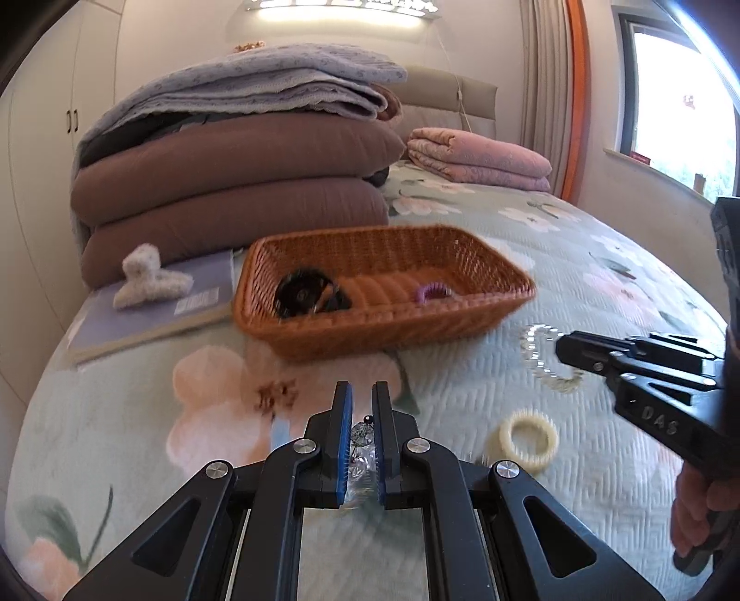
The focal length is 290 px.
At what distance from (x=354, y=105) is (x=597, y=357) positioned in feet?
1.749

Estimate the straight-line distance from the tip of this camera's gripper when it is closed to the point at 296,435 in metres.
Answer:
0.099

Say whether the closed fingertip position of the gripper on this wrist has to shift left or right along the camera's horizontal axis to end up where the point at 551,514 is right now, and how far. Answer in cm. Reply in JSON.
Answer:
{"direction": "right", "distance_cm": 4.2}

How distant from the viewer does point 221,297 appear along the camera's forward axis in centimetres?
31.3

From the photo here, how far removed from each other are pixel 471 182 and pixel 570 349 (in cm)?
110.8

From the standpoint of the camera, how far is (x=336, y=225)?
471 millimetres

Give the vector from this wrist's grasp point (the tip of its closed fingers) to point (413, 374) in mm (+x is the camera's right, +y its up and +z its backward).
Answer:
(43, -17, -116)

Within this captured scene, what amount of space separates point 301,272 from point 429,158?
1197 millimetres

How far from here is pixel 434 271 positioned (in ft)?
1.234

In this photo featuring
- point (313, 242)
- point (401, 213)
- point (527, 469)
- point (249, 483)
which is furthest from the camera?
point (401, 213)

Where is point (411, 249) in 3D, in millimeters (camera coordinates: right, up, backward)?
(64, 90, -379)

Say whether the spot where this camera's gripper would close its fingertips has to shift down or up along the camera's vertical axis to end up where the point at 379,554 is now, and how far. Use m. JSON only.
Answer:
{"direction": "down", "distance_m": 0.109}

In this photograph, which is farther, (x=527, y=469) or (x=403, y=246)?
(x=403, y=246)

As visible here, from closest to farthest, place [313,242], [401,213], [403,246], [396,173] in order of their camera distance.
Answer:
[313,242]
[403,246]
[401,213]
[396,173]

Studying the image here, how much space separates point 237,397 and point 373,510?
145mm

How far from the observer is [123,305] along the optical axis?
0.948 ft

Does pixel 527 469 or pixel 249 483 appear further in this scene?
pixel 527 469

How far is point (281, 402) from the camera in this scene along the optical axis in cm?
22.0

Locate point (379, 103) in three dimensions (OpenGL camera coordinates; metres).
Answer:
(0.029, 0.404, -0.433)

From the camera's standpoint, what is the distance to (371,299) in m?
0.308

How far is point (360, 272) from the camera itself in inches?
14.51

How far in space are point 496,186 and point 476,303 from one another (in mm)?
1112

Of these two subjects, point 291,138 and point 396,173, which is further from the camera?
point 396,173

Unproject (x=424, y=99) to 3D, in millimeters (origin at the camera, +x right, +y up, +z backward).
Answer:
(347, 1252, -1272)

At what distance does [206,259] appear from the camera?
0.405 metres

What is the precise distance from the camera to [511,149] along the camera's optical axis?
99.5 centimetres

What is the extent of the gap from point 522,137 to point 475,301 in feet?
7.575
